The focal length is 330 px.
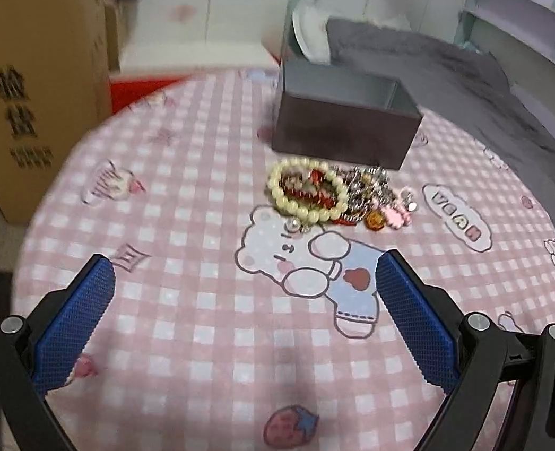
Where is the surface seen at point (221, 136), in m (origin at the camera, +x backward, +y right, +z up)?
(-0.316, -0.056, 0.089)

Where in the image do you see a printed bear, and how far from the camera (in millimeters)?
(297,260), 237 millimeters

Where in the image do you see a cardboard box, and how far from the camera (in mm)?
[25,90], 598 mm

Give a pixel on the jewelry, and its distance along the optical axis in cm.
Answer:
(336, 196), 26.9 cm

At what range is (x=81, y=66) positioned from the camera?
62.2cm

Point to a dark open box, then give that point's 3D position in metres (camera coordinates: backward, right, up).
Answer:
[344, 127], at (-0.291, 0.063, 0.089)

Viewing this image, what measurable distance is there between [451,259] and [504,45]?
6.140ft

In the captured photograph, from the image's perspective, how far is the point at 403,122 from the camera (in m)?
0.29

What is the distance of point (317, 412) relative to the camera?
0.548ft

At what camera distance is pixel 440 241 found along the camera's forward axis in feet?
0.90

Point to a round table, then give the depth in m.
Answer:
(191, 365), 0.172 m

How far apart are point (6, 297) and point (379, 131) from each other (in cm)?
108.9

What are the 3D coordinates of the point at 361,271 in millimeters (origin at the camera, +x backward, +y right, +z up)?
(-239, 62, -36)

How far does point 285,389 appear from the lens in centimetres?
17.4

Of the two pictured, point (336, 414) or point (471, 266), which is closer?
point (336, 414)

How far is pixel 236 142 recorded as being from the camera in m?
0.31

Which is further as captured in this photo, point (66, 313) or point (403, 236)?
point (403, 236)

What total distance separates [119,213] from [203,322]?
10.8cm

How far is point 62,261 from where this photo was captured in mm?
191

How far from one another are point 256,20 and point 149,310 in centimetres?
147.2

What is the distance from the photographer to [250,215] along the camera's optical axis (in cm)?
25.7
